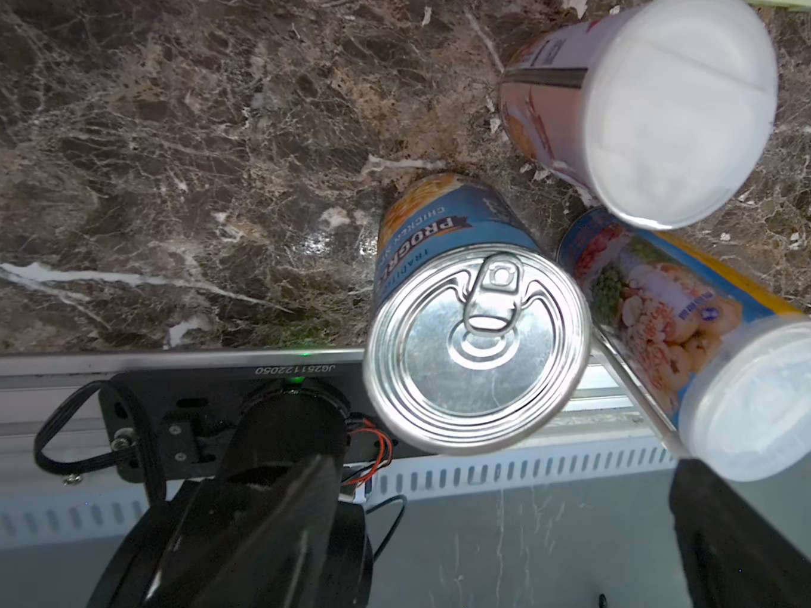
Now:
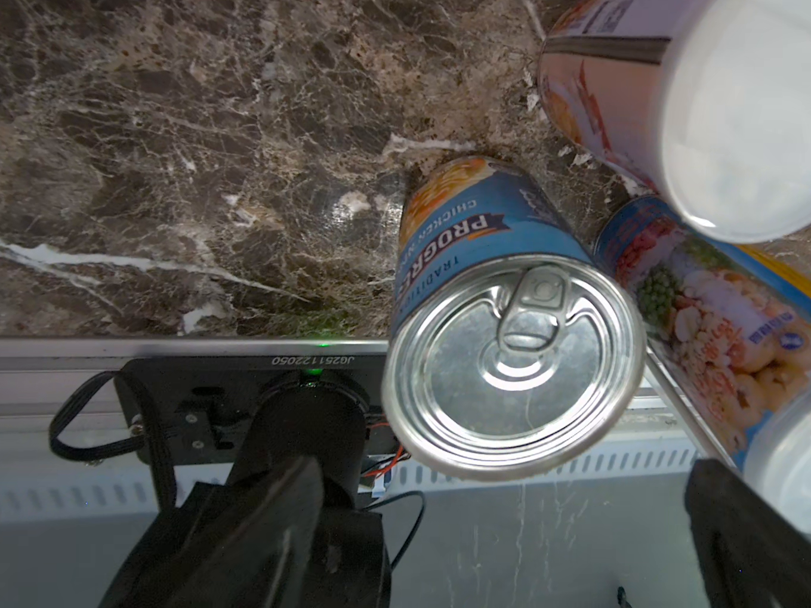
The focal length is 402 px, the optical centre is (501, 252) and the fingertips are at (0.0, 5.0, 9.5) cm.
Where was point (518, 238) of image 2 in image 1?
[478, 233]
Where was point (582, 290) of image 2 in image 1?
[534, 276]
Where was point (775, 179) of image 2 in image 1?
[679, 176]
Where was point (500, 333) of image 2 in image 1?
[466, 315]
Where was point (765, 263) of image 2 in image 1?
[694, 255]
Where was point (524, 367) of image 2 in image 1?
[488, 347]
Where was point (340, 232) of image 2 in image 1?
[322, 246]
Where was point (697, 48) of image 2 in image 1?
[605, 75]
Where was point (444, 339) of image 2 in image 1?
[417, 322]
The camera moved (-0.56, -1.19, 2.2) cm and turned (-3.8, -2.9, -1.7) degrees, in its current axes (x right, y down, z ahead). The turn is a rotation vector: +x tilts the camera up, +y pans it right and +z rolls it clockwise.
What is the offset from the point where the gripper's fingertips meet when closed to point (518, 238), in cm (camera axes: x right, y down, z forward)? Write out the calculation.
Match in image 1: (478, 233)
Lens distortion: small
Corrected for the turn = (478, 233) rotated by (3.8, 2.9, 1.7) degrees = (499, 206)
Parallax in y = 206 - 238 = -32 px
Pixels from centre = 206 - 252 = -46 px
Depth = (focal length * move down - pixels from centre * move ahead) / parallax = (402 * (-1.19) - (-46) * 2.2) / (-32) = (-478.38 - (-101.2)) / (-32) = -377.18 / (-32) = 11.8 cm
Right of the camera = (x - centre x) * depth / focal length = (518 - 501) * 11.8 / 402 = 0.5 cm
Down from the camera = (y - centre y) * depth / focal length = (238 - 252) * 11.8 / 402 = -0.4 cm
From the fingertips = (right, down, depth) - fingertips = (0.5, -0.4, 11.8) - (0.0, 5.0, 9.5) = (0.5, -5.4, 2.3) cm
Between the fingers? no
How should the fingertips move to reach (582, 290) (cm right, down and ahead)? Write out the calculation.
Match in image 1: (534, 276)
Lens distortion: small
Corrected for the turn = (534, 276) rotated by (3.8, 2.9, 1.7) degrees = (554, 251)
Parallax in y = 251 - 290 = -39 px
Pixels from centre = 251 - 252 = -1 px
Depth = (focal length * move down - pixels from centre * move ahead) / parallax = (402 * (-1.19) - (-1) * 2.2) / (-39) = (-478.38 - (-2.2)) / (-39) = -476.18 / (-39) = 12.2 cm
Right of the camera = (x - centre x) * depth / focal length = (582 - 501) * 12.2 / 402 = 2.5 cm
Down from the camera = (y - centre y) * depth / focal length = (290 - 252) * 12.2 / 402 = 1.2 cm
From the fingertips = (right, down, depth) - fingertips = (2.5, 1.2, 12.2) - (0.0, 5.0, 9.5) = (2.5, -3.8, 2.7) cm
Between the fingers? no
